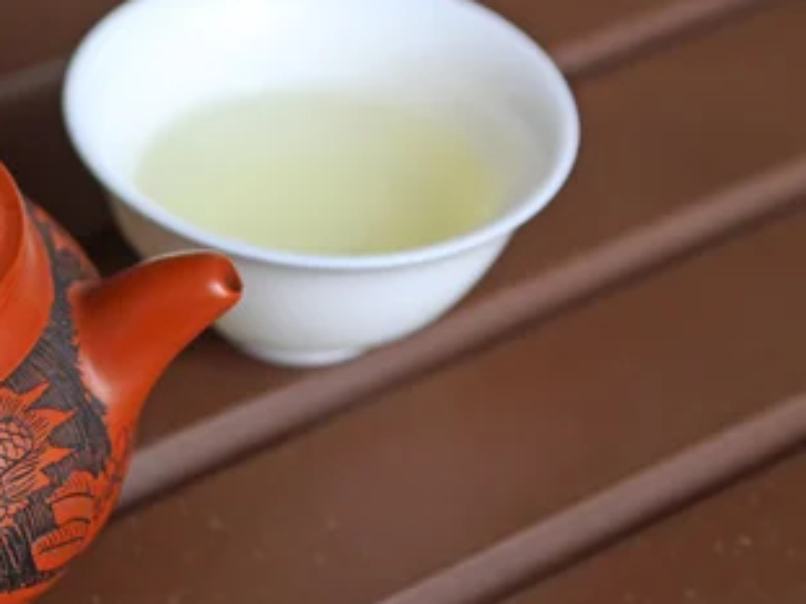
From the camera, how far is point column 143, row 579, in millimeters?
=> 376 millimeters
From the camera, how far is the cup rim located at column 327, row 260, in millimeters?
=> 370 millimeters
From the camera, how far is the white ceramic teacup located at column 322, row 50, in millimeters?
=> 427 millimeters
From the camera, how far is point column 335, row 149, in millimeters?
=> 420 millimeters
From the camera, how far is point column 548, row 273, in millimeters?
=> 421 millimeters
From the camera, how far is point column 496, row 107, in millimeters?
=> 413 millimeters
